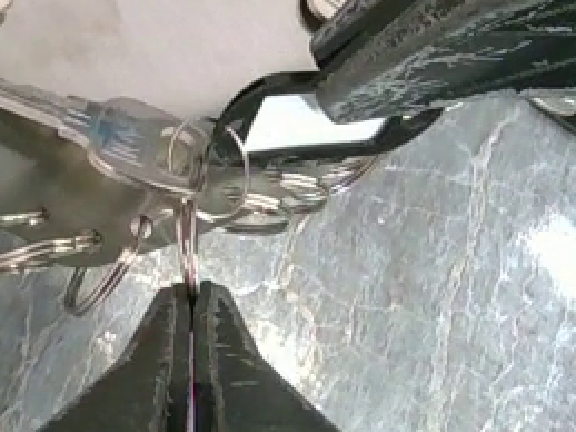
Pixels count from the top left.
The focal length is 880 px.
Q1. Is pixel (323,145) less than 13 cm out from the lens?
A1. no

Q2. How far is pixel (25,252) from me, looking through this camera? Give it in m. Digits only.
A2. 0.144

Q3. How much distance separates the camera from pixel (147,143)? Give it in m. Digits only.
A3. 0.139

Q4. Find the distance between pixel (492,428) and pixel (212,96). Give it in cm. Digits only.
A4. 11.7

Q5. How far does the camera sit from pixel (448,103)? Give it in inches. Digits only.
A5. 5.8

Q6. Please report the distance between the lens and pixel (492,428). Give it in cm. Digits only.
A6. 22.7

